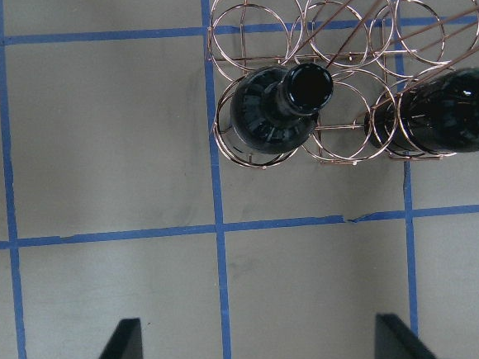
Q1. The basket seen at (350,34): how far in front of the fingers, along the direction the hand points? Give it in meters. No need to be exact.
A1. 0.33 m forward.

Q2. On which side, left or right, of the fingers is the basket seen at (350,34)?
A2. Should be right.

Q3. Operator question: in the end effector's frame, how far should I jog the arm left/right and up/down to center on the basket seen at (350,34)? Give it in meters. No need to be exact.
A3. Go 0.14 m right and 0.21 m up.

